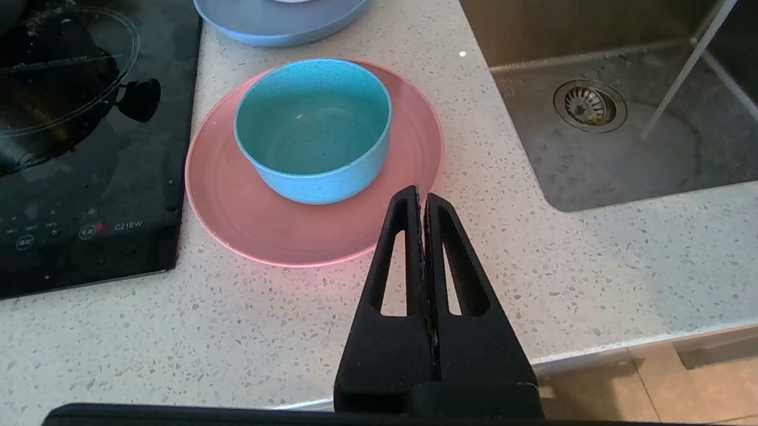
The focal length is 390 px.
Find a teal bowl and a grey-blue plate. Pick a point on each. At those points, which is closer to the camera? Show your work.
Teal bowl: at (314, 111), depth ≈ 34.6 cm
Grey-blue plate: at (264, 22), depth ≈ 43.4 cm
Depths: 34.6 < 43.4
Closer to the camera: teal bowl
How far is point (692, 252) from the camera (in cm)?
28.9
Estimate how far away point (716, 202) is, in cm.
30.7
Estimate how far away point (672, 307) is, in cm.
27.1
